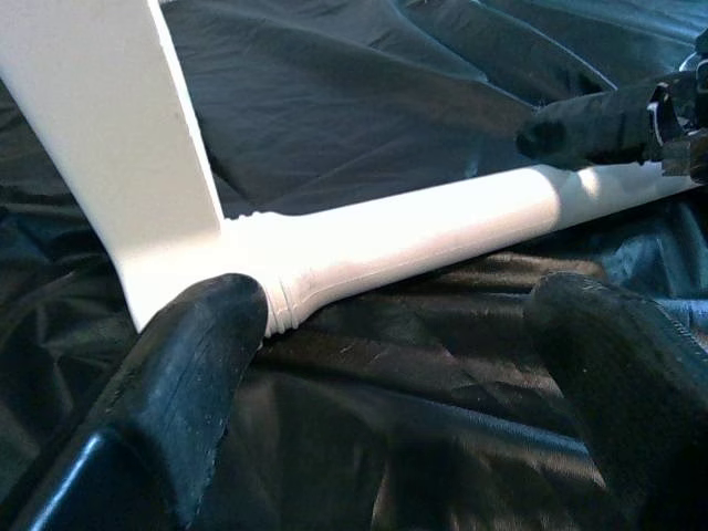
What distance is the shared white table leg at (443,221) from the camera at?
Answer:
Approx. 7.3 in
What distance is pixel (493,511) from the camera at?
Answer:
Approx. 5.3 in
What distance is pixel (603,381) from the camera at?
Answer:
Approx. 2.9 in
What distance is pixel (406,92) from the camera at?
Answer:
Approx. 12.9 in
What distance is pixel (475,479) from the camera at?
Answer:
Approx. 5.5 in
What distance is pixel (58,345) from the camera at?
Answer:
Approx. 7.0 in
